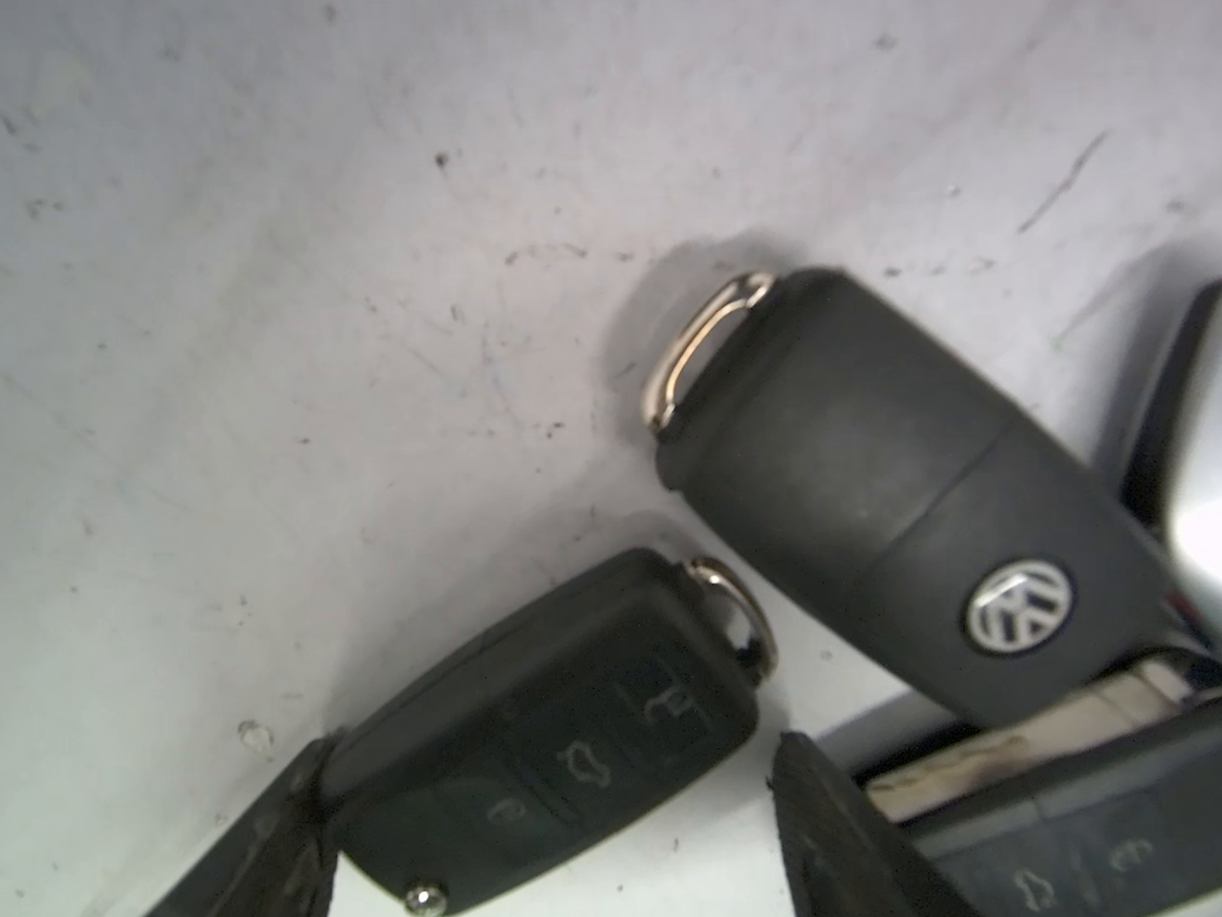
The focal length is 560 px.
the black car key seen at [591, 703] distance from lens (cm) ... 7.3
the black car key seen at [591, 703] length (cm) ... 6.8
